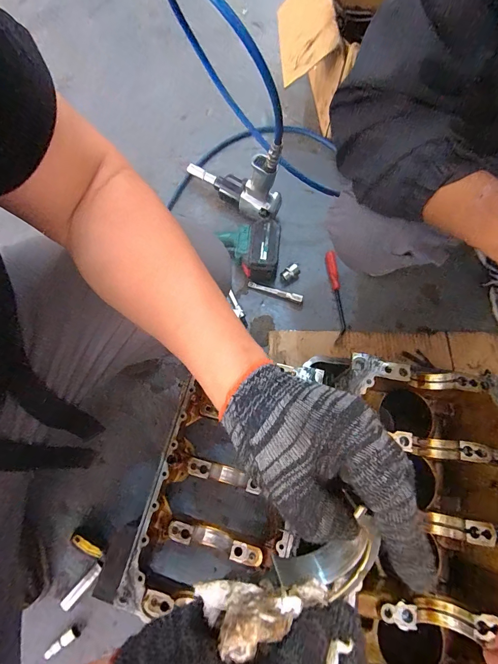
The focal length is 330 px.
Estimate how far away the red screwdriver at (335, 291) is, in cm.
73.8
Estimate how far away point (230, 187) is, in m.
0.698
